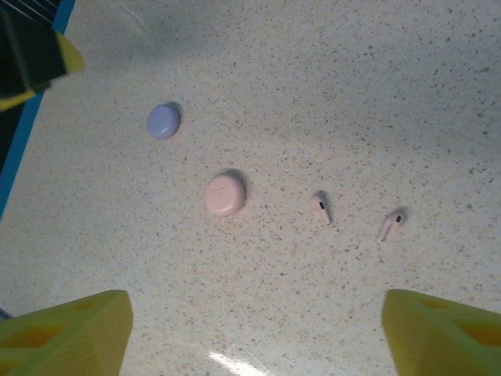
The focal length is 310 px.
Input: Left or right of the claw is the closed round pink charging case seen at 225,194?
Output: Easy: left.
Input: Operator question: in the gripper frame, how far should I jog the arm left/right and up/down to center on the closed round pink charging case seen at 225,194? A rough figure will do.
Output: To center the closed round pink charging case seen at 225,194 on the tool axis, the gripper moves 3cm to the left and 8cm down.
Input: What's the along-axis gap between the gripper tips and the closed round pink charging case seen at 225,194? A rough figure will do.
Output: The closed round pink charging case seen at 225,194: 24cm.
